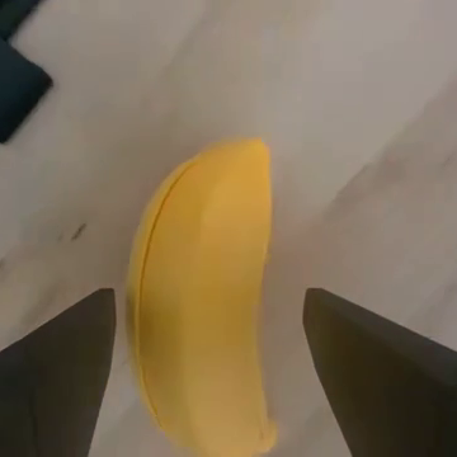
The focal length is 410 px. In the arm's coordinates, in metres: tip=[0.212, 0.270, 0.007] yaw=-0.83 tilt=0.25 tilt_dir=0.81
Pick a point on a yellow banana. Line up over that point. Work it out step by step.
Yellow banana: pixel (203, 232)
Spot straight below the gripper: (216, 300)
Error right in the picture: about -0.004 m
Error up in the picture: about 0.019 m
Picture right, in the arm's axes = (cos(yaw), sin(yaw)) = (cos(-0.83), sin(-0.83)) = (0.675, -0.738)
Picture up, in the arm's axes = (-sin(yaw), cos(yaw)) = (0.738, 0.675)
Move = error right * picture right + error up * picture up = -0.004 * (0.675, -0.738) + 0.019 * (0.738, 0.675) = (0.011, 0.016) m
Target = tip + move = (0.212, 0.270) + (0.011, 0.016) = (0.223, 0.286) m
Distance to move = sqrt(0.011^2 + 0.016^2) = 0.019 m
Lined up to begin with (within 0.02 m)? 0.019 < 0.02, so yes
